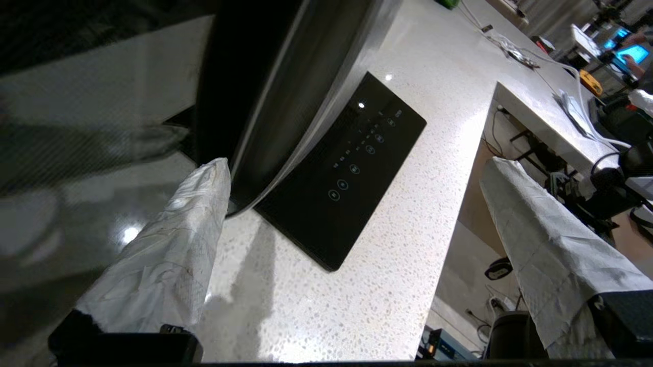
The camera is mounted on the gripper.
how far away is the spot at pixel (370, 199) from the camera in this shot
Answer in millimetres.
About 347 mm.
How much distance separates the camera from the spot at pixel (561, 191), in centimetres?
About 67.3 cm.
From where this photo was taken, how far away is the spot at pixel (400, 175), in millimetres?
About 396 mm.
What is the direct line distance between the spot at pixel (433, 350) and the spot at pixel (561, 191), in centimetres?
About 55.3 cm.
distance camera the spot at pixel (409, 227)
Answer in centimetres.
About 35.6 cm.
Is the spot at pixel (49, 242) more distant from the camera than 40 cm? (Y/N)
N.
